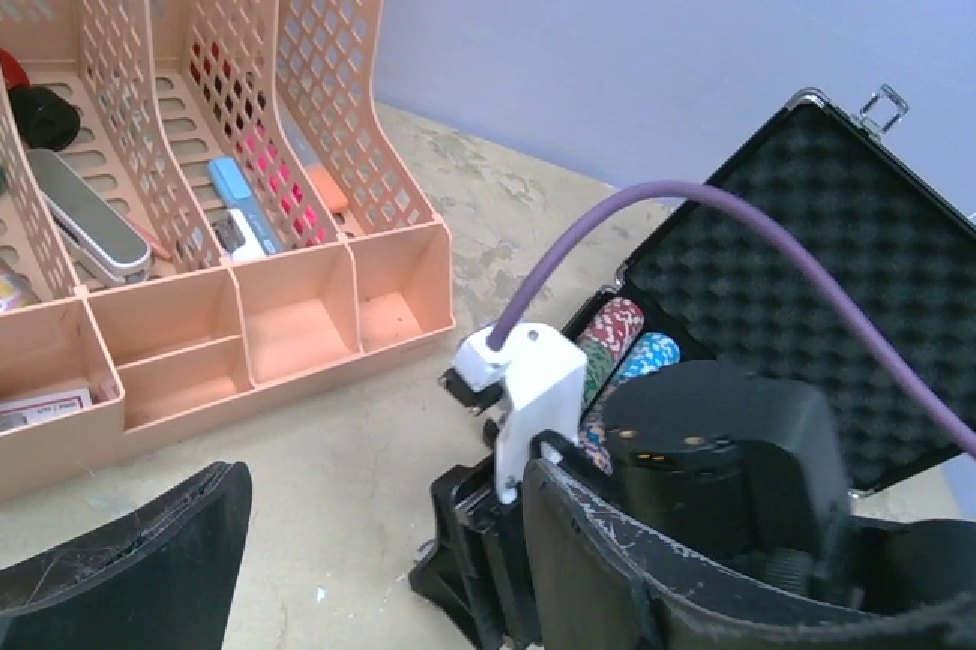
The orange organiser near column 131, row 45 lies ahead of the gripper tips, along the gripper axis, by 33.4 cm.
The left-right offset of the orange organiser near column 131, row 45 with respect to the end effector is 17.0 cm to the left.
